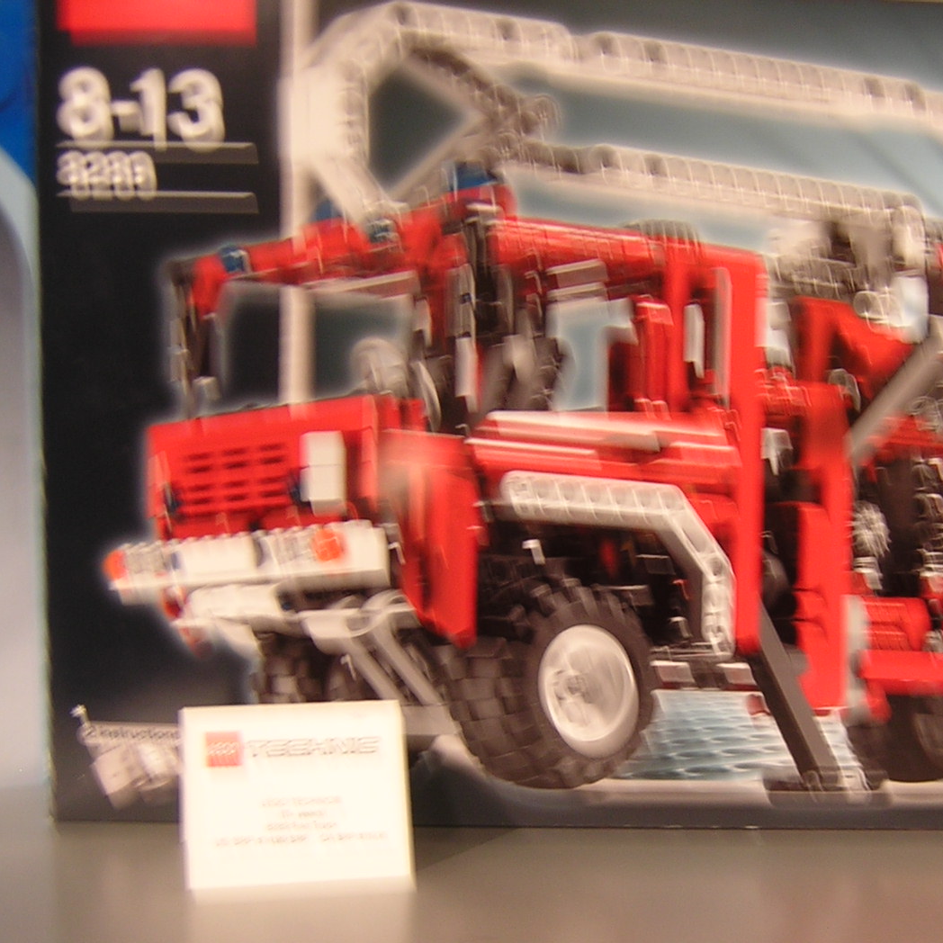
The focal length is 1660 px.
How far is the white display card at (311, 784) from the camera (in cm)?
60.2
